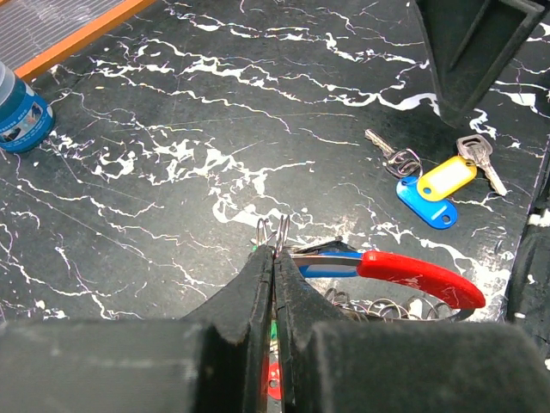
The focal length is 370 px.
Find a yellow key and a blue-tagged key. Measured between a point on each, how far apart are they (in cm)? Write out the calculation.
Yellow key: pixel (455, 172), depth ≈ 27.3 cm
Blue-tagged key: pixel (438, 212), depth ≈ 26.3 cm
Offset across the image ≈ 3.4 cm
Depth offset = 27.3 - 26.3 = 1.0 cm
Straight-line distance = √(offset across the image² + depth offset²) = √(3.4² + 1.0²) = 3.5 cm
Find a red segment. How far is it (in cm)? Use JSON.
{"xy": [390, 267], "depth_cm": 14.6}
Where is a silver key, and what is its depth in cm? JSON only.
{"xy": [473, 146], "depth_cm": 28.1}
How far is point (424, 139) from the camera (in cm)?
29.4
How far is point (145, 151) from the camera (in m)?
0.34
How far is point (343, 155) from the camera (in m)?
0.30
